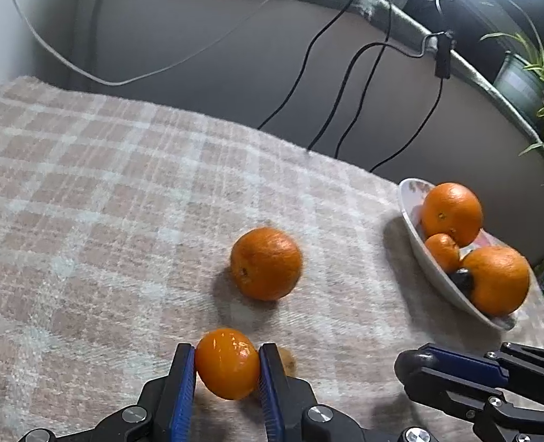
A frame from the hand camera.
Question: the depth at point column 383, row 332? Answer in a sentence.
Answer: Its depth is about 19.6 cm.

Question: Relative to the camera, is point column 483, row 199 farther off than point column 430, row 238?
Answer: Yes

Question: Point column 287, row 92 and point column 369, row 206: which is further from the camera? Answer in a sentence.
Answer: Point column 287, row 92 is more distant.

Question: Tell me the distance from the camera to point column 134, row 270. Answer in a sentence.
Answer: The depth is 15.2 cm.

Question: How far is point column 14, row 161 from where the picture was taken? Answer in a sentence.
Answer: It's about 16.6 cm away.

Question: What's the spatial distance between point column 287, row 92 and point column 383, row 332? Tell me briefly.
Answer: Approximately 35.2 cm.

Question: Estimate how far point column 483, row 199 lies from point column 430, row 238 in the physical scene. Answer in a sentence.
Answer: The distance is about 43.7 cm.

